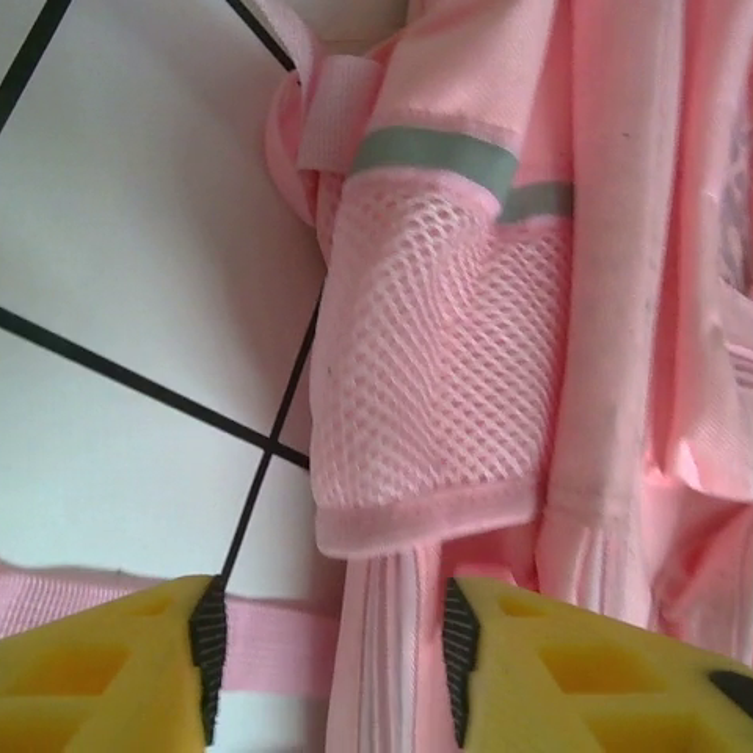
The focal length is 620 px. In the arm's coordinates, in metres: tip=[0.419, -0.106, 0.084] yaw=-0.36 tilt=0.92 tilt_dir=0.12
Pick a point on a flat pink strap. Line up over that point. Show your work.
Flat pink strap: pixel (14, 604)
Where the gripper would land: (89, 511)
Gap right in the image ≈ -0.017 m
Gap up in the image ≈ -0.016 m
Image right, in the arm's axes = (cos(yaw), sin(yaw)) = (cos(-0.36), sin(-0.36)) = (0.936, -0.352)
Image up, in the arm's axes = (-sin(yaw), cos(yaw)) = (0.352, 0.936)
Move = gap right · image right + gap up · image up = -0.017 · (0.936, -0.352) + (-0.016) · (0.352, 0.936) = (-0.022, -0.009) m
Goal = tip + move = (0.419, -0.106) + (-0.022, -0.009) = (0.397, -0.115) m
Length of the move = √((-0.022)² + (-0.009)²) = 0.024 m
Lined up already (within 0.02 m)? 0.024 ≥ 0.02, so no
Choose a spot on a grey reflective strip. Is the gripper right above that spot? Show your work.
Grey reflective strip: pixel (430, 154)
Where the gripper would land: (89, 511)
Gap right in the image ≈ 0.040 m
Gap up in the image ≈ 0.076 m
Image right, in the arm's axes = (cos(yaw), sin(yaw)) = (cos(-0.36), sin(-0.36)) = (0.936, -0.352)
Image up, in the arm's axes = (-sin(yaw), cos(yaw)) = (0.352, 0.936)
Move = gap right · image right + gap up · image up = 0.040 · (0.936, -0.352) + 0.076 · (0.352, 0.936) = (0.064, 0.057) m
Goal = tip + move = (0.419, -0.106) + (0.064, 0.057) = (0.483, -0.049) m
Length of the move = √(0.064² + 0.057²) = 0.086 m
Lined up (within 0.02 m)? 0.086 ≥ 0.02, so no
